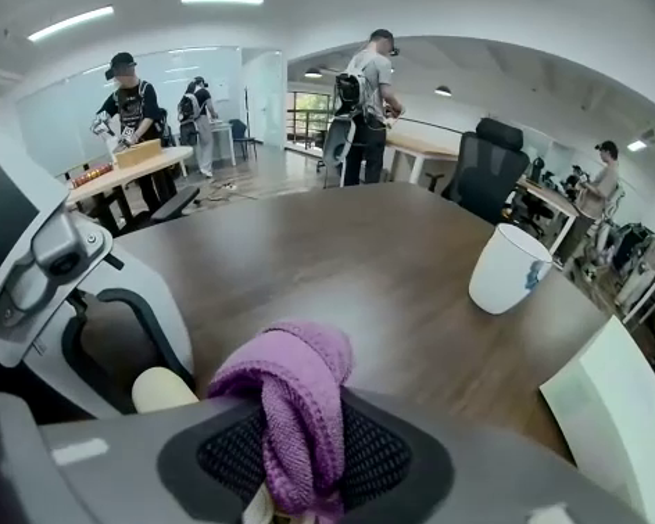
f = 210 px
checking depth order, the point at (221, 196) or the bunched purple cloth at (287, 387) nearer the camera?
The bunched purple cloth at (287, 387) is closest.

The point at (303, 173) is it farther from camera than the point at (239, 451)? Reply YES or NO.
YES

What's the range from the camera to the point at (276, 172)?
Its depth is about 332.9 centimetres.

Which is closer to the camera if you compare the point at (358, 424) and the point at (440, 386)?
The point at (358, 424), by the look of it.

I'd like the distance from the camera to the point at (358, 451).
6.8 centimetres or so.

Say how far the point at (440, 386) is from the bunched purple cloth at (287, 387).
~15.4 centimetres

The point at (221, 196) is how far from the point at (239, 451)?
Estimated: 291.1 centimetres.

